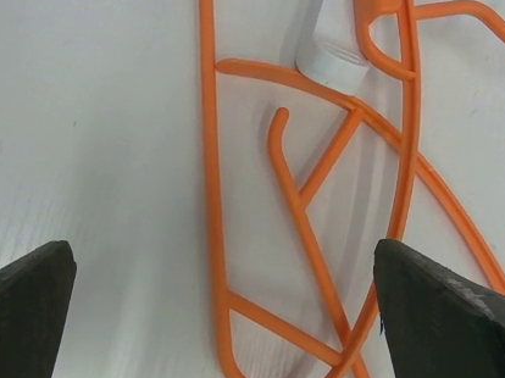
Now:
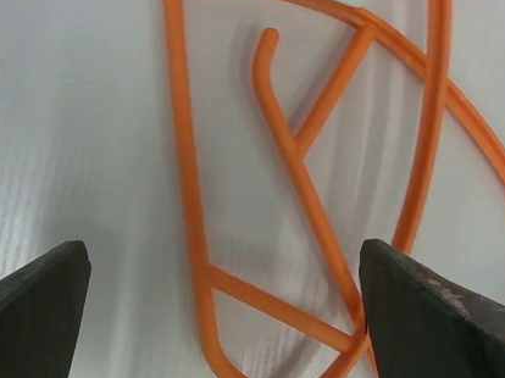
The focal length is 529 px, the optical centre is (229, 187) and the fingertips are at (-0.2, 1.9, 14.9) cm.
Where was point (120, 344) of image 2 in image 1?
[124, 355]
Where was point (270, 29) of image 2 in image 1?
[282, 109]
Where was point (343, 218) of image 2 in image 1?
[334, 261]
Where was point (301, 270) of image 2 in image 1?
[301, 298]
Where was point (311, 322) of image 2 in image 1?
[309, 340]
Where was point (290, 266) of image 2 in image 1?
[293, 295]
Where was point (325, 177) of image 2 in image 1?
[321, 227]
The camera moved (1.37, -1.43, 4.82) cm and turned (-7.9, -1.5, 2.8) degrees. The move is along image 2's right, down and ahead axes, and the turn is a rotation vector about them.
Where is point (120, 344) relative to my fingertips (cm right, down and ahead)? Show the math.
Match in image 1: (124, 355)
Lens distortion: small
With the camera's turn undone = (124, 355) rotated by (7.9, 1.5, -2.8) degrees = (148, 281)
Shift in y = 281 - 344 = -63 px
Pixels from centre = 281 - 187 = 94 px
Depth = (focal length * move down - pixels from centre * move ahead) / shift = (529 * (-1.43) - 94 * 4.82) / (-63) = (-756.47 - 453.08) / (-63) = -1209.55 / (-63) = 19.2 cm
Right of the camera = (x - centre x) * depth / focal length = (120 - 229) * 19.2 / 529 = -4.0 cm
Down from the camera = (y - centre y) * depth / focal length = (344 - 187) * 19.2 / 529 = 5.7 cm
Offset = (right, down, depth) - fingertips = (-4.0, 5.7, 19.2) - (-0.2, 1.9, 14.9) = (-3.8, 3.8, 4.3) cm
Is that point where the fingertips would close? no
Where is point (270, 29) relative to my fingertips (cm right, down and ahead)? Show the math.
Match in image 1: (282, 109)
Lens distortion: small
With the camera's turn undone = (282, 109) rotated by (7.9, 1.5, -2.8) degrees = (292, 29)
Shift in x = 292 - 270 = 22 px
Pixels from centre = 292 - 229 = 63 px
Depth = (focal length * move right - pixels from centre * move ahead) / shift = (529 * 1.37 - 63 * 4.82) / 22 = (724.73 - 303.66) / 22 = 421.07 / 22 = 19.1 cm
Right of the camera = (x - centre x) * depth / focal length = (270 - 229) * 19.1 / 529 = 1.5 cm
Down from the camera = (y - centre y) * depth / focal length = (29 - 187) * 19.1 / 529 = -5.7 cm
Offset = (right, down, depth) - fingertips = (1.5, -5.7, 19.1) - (-0.2, 1.9, 14.9) = (1.7, -7.6, 4.2) cm
Is that point where the fingertips would close? no
